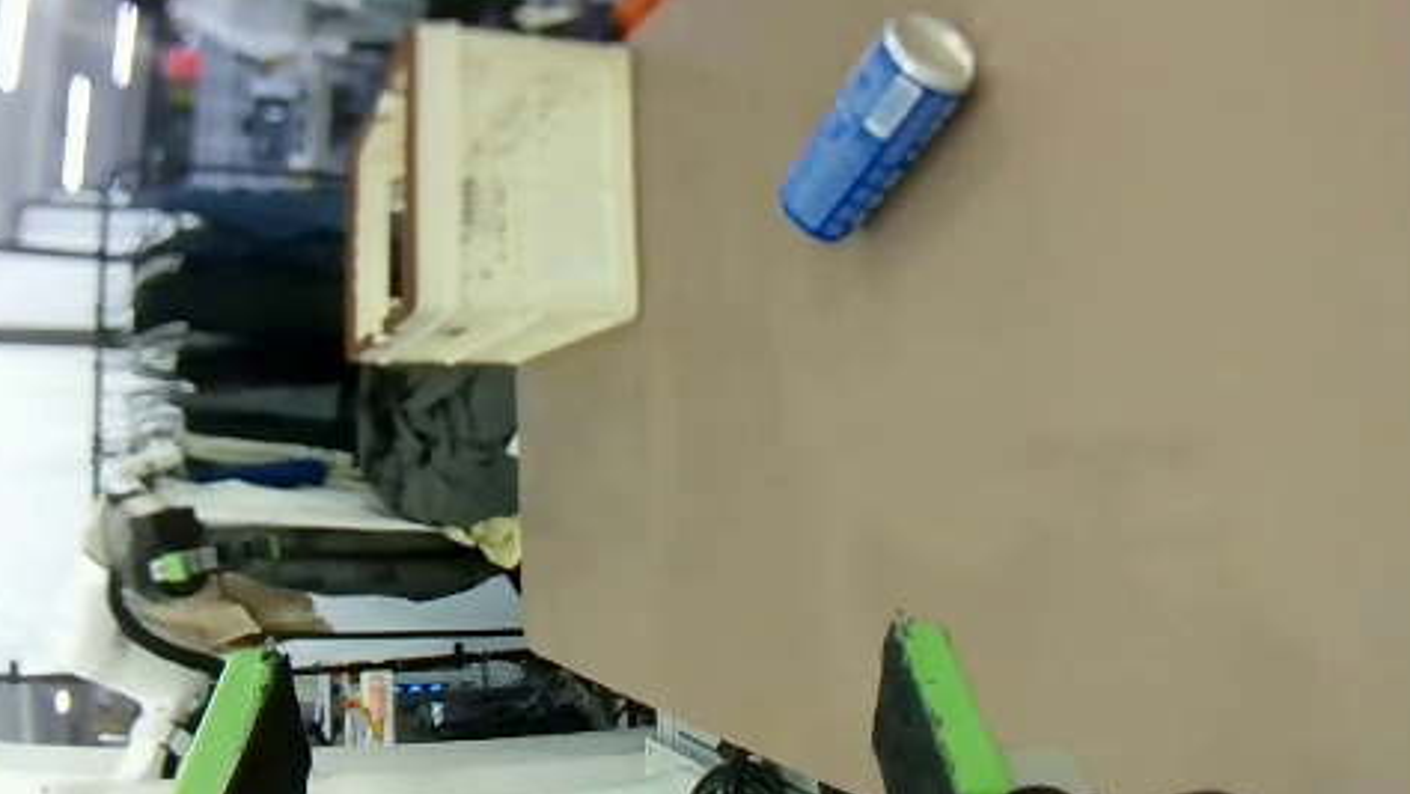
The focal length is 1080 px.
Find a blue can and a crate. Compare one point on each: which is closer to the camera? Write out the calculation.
Blue can: at (911, 81), depth ≈ 48.7 cm
Crate: at (495, 182), depth ≈ 88.7 cm
Compare the depths: 48.7 < 88.7
Closer: blue can
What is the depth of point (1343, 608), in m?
0.29
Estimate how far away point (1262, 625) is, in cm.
32.5
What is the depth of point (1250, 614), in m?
0.33
